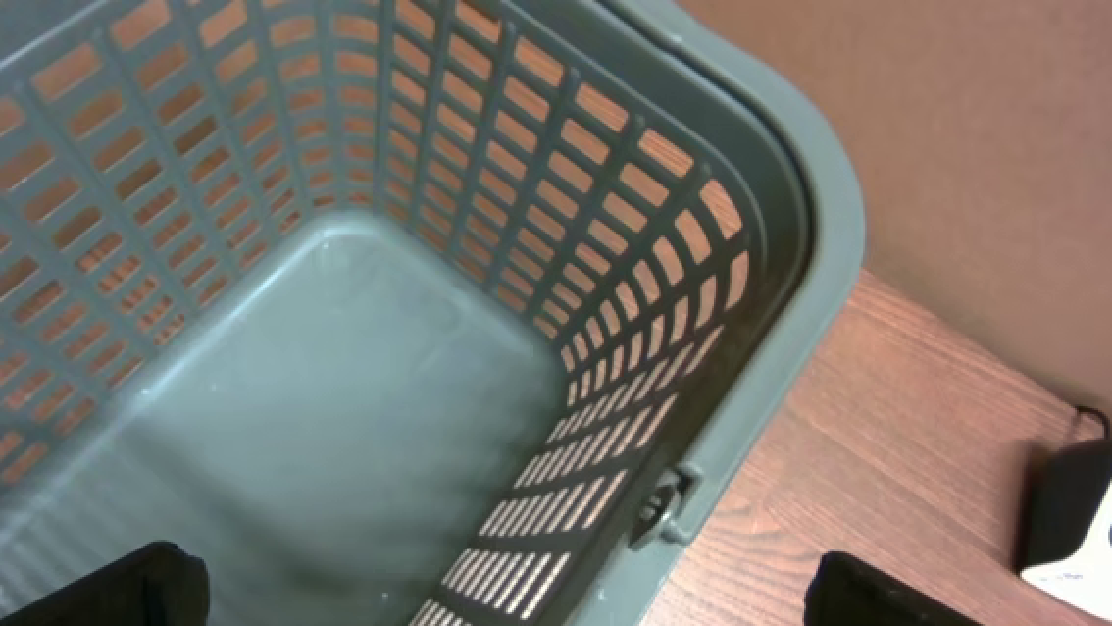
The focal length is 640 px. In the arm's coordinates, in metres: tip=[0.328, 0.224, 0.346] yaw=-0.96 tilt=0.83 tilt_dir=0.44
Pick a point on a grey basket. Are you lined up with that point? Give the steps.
Grey basket: pixel (361, 277)
Going straight down, the gripper lands at: (404, 590)
Offset right in the picture ~ -0.043 m
Offset up in the picture ~ 0.216 m
Picture right, in the arm's axes = (cos(yaw), sin(yaw)) = (cos(-0.96), sin(-0.96)) = (0.574, -0.819)
Picture up, in the arm's axes = (-sin(yaw), cos(yaw)) = (0.819, 0.574)
Move = offset right * picture right + offset up * picture up = -0.043 * (0.574, -0.819) + 0.216 * (0.819, 0.574) = (0.152, 0.159) m
Target = tip + move = (0.328, 0.224) + (0.152, 0.159) = (0.480, 0.383) m
Length of the move = sqrt(0.152**2 + 0.159**2) = 0.220 m
Lined up (within 0.02 m)? 0.220 >= 0.02, so no
